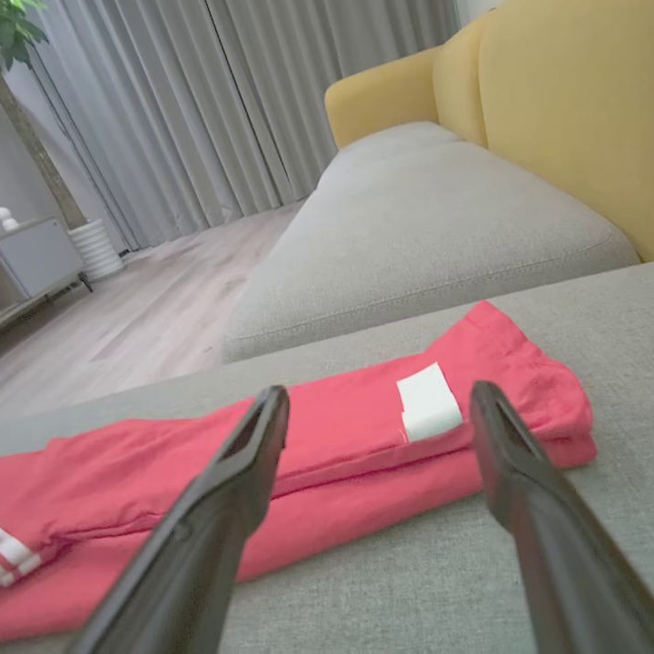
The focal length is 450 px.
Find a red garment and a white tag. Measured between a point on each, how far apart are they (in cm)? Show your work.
Red garment: at (79, 496), depth: about 24.4 cm
White tag: at (431, 416), depth: about 20.1 cm
Difference in the image plane: about 19.5 cm
Depth difference = 24.4 - 20.1 = 4.3 cm
Distance = sqrt(difference in the image plane^2 + depth difference^2) = sqrt(19.5^2 + 4.3^2) = 20.0 cm
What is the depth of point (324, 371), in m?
0.340
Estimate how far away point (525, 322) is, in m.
0.324
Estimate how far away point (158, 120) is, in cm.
326.1
